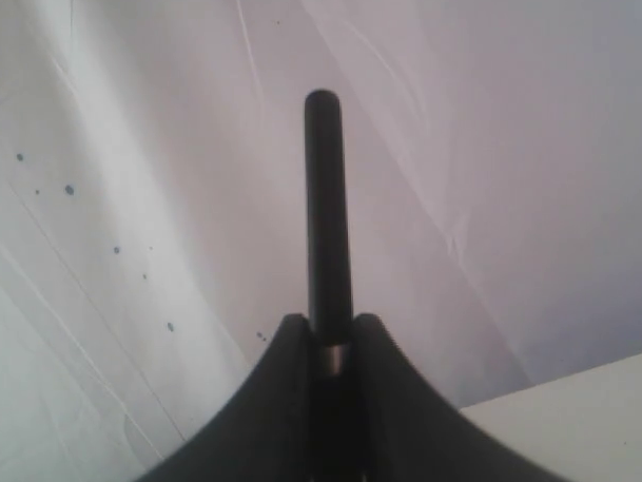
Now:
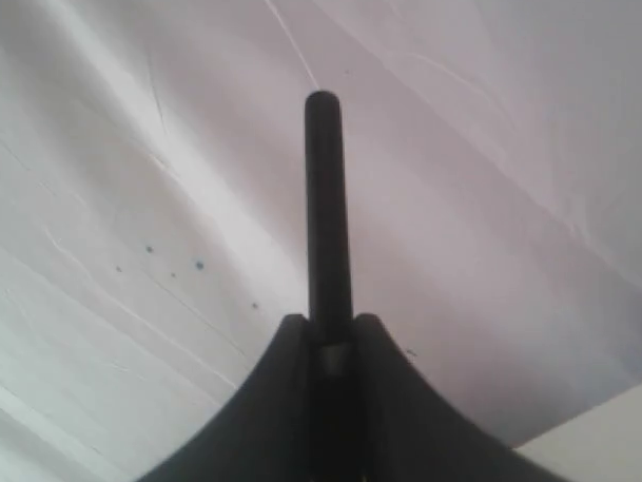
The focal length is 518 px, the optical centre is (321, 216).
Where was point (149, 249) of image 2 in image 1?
[19, 156]
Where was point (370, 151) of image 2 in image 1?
[279, 114]
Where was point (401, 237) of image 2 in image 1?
[286, 215]
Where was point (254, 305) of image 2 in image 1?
[116, 249]
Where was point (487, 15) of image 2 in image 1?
[424, 9]
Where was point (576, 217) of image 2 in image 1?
[455, 240]
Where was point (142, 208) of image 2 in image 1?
[25, 108]
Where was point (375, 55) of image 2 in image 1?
[309, 15]
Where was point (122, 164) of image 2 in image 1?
[16, 52]
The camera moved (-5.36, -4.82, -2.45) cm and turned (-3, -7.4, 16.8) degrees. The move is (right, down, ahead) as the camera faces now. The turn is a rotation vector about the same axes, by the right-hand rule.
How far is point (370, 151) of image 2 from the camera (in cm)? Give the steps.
Match in image 1: (279, 114)
Lens distortion: small
Corrected for the turn = (279, 114) rotated by (3, 7.4, -16.8) degrees = (313, 93)
Shift in y = 93 - 151 = -58 px
Pixels from centre = 93 - 216 = -123 px
Depth = (focal length * move down - pixels from centre * move ahead) / shift = (518 * (-4.82) - (-123) * (-2.45)) / (-58) = (-2496.76 - 301.35) / (-58) = -2798.11 / (-58) = 48.2 cm
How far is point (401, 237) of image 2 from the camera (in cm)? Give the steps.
Match in image 1: (286, 215)
Lens distortion: small
Corrected for the turn = (286, 215) rotated by (3, 7.4, -16.8) degrees = (349, 189)
Shift in x = 349 - 401 = -52 px
Pixels from centre = 349 - 321 = 28 px
Depth = (focal length * move right - pixels from centre * move ahead) / shift = (518 * (-5.36) - 28 * (-2.45)) / (-52) = (-2776.48 - (-68.6)) / (-52) = -2707.88 / (-52) = 52.1 cm
